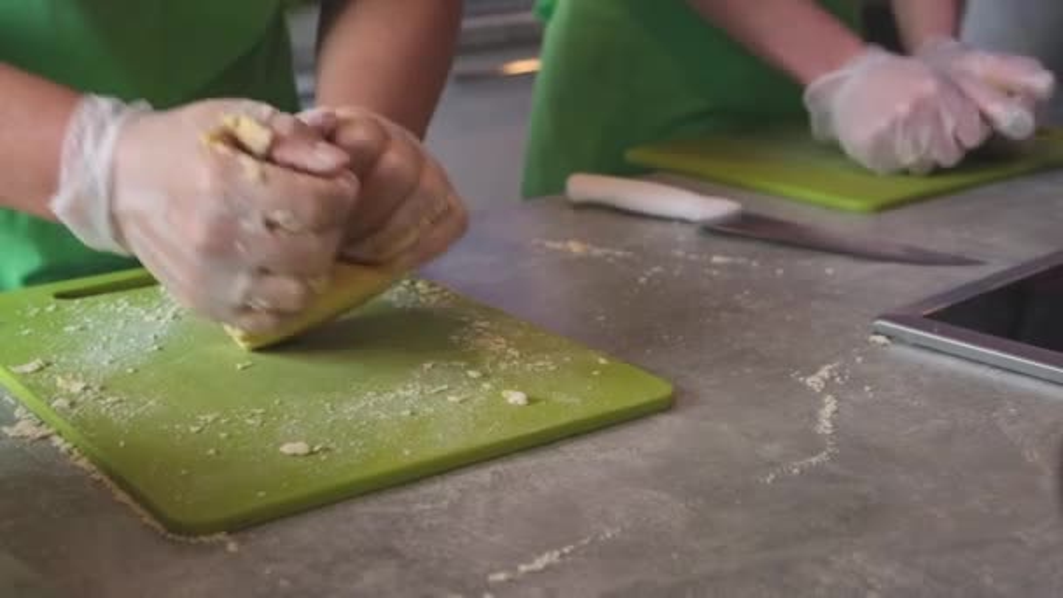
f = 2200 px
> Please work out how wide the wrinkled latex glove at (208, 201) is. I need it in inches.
About 4.2in.
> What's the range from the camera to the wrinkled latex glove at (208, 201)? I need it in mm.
Close to 1105mm.
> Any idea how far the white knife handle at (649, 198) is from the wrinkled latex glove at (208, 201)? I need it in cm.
43.3cm
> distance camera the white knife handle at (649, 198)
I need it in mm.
Somewhere near 1464mm.
